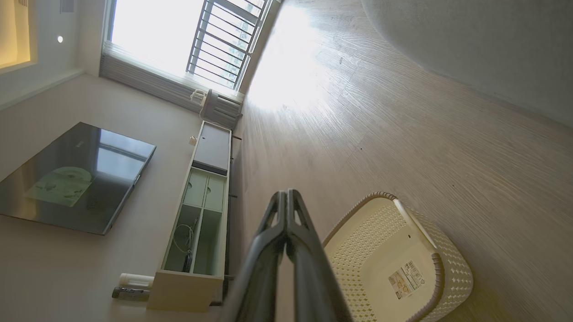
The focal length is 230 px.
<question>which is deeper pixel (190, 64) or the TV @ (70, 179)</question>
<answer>Pixel (190, 64)</answer>
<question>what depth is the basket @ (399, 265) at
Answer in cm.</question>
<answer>About 52 cm</answer>
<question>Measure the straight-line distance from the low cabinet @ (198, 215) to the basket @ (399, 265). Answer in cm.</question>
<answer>About 147 cm</answer>
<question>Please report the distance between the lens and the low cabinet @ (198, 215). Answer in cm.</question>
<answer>About 166 cm</answer>
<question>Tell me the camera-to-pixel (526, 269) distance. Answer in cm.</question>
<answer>About 34 cm</answer>
